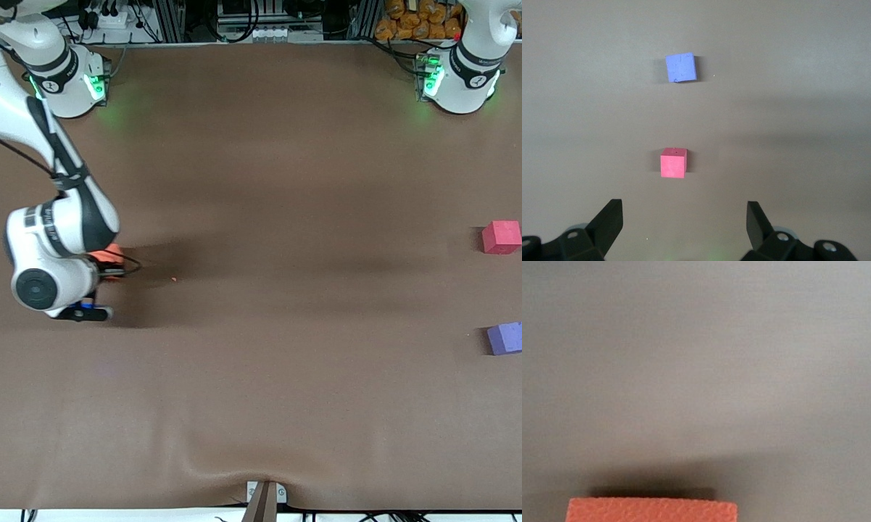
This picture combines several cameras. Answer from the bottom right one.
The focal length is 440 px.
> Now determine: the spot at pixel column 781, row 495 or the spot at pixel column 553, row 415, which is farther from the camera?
the spot at pixel column 781, row 495
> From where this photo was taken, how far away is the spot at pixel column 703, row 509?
5.3 in
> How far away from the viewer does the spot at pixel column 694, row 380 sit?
5.6 in
